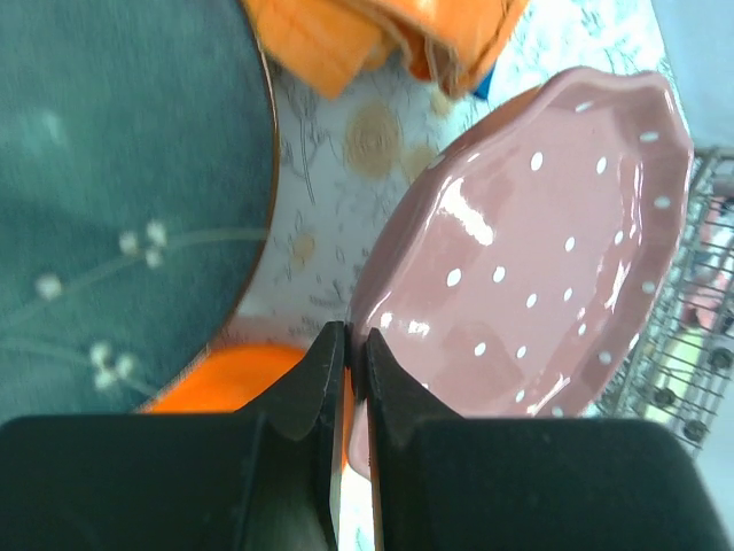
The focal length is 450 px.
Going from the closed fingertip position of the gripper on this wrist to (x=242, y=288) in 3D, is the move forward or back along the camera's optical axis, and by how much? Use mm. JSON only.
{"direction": "forward", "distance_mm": 35}

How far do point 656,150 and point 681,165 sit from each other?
0.52 inches

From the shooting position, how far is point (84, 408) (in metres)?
0.164

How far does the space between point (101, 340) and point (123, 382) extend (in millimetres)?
18

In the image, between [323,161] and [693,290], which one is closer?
[323,161]

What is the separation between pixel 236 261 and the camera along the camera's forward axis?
0.182 m

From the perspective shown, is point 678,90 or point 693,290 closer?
point 678,90

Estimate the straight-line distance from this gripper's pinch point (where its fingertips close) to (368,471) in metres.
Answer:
0.052

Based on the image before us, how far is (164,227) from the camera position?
0.168 metres

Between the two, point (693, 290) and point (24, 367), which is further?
point (693, 290)

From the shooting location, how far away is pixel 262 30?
0.159m

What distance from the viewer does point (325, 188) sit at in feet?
0.740

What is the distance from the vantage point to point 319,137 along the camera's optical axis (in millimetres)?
215

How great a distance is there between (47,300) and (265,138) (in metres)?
0.096

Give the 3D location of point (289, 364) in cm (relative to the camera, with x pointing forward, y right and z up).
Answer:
(23.6, -3.6, -4.4)

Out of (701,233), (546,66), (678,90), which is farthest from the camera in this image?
(701,233)

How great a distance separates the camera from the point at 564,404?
0.815 feet

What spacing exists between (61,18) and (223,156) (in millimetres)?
61

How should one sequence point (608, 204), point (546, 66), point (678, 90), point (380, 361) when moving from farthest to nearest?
point (678, 90) > point (546, 66) > point (608, 204) > point (380, 361)

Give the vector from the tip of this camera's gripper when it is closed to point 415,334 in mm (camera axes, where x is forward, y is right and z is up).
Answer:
(19, 23, -2)

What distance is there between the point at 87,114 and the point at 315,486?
13.6 centimetres

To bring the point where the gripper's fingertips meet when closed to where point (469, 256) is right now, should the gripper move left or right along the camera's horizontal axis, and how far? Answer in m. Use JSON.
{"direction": "right", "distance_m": 0.042}

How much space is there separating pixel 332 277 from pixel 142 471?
0.703 feet

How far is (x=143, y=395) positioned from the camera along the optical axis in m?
0.174

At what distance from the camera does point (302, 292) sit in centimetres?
23.6

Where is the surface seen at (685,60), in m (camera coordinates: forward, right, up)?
(0.456, 0.335, 0.225)

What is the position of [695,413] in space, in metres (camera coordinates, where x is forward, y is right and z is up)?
(0.670, 0.509, -0.202)
